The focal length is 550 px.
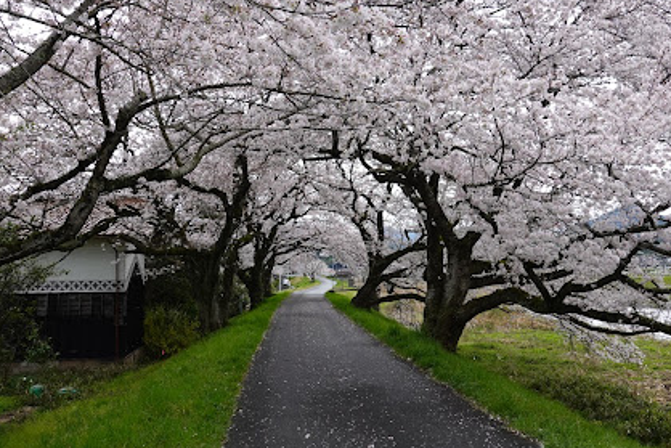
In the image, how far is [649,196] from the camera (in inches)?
301

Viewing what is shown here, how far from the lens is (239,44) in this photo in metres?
7.71

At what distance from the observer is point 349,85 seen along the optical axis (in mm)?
7583

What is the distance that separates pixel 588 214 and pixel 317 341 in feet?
28.1

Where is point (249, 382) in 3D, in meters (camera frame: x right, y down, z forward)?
(-1.47, 2.74, 9.62)

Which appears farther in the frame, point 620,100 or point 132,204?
point 132,204

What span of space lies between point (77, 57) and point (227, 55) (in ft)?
9.00

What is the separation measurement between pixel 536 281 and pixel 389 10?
542 centimetres

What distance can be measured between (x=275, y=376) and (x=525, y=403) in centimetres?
454

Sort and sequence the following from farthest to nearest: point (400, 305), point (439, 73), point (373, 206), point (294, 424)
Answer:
1. point (400, 305)
2. point (373, 206)
3. point (439, 73)
4. point (294, 424)

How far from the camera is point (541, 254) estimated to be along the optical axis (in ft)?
29.9

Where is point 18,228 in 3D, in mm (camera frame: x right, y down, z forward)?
(-5215, 75, 9313)

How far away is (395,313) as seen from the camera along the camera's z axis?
28695 mm

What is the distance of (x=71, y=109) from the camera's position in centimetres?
1012

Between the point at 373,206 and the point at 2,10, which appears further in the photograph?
the point at 373,206

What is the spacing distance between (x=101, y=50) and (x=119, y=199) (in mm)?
9590

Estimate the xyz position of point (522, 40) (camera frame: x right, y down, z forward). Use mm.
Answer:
(3629, -3546, 10496)

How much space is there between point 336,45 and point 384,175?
224 inches

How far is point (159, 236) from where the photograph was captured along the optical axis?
16.0m

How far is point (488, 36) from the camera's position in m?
10.2

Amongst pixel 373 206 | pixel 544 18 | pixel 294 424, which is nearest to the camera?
pixel 294 424

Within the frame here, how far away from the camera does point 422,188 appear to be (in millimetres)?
11031
